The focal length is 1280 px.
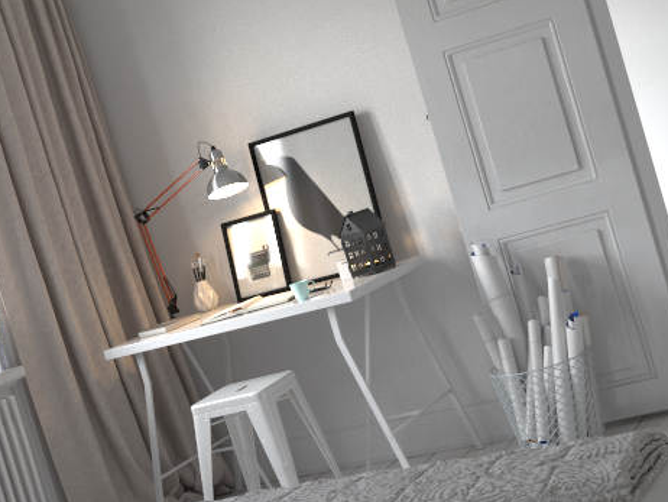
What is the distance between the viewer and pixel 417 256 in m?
4.95

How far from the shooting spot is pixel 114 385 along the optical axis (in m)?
5.14

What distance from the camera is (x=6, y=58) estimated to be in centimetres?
506

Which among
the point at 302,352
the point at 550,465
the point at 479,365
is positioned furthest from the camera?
the point at 302,352

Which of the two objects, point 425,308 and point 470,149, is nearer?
point 470,149

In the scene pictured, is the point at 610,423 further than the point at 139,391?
No

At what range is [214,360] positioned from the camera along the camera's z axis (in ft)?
18.1

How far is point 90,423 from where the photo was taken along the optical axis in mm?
4981

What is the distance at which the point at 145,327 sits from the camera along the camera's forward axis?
5.31 metres

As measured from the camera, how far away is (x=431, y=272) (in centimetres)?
500

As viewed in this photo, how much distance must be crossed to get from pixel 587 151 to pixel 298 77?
1231 mm

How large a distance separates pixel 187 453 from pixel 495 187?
67.7 inches

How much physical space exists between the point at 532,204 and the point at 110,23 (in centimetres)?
202

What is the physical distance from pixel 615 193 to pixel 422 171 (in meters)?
0.78

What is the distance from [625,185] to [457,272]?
2.52ft

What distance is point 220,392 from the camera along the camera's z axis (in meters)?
4.72

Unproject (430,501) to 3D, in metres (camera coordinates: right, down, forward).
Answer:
(0.17, 0.43, 2.22)

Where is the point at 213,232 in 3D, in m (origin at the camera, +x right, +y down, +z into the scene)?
(-0.51, -0.08, 5.41)

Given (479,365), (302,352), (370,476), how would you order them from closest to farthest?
(370,476)
(479,365)
(302,352)

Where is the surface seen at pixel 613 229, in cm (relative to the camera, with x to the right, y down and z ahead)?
(100, -8, 456)

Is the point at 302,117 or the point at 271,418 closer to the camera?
the point at 271,418

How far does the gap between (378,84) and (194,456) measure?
5.41 ft

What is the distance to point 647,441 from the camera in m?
2.24
